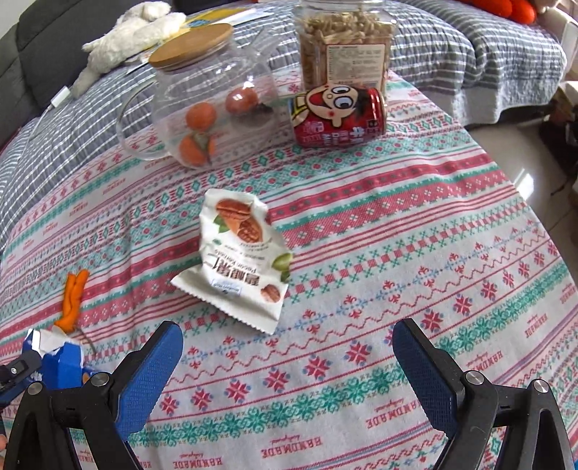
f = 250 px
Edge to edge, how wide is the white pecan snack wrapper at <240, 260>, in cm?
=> ~6.6 centimetres
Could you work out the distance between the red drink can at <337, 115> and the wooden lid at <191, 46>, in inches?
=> ~5.6 inches
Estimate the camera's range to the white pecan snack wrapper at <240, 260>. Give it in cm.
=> ~17.1 centimetres
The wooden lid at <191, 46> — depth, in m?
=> ~0.154 metres
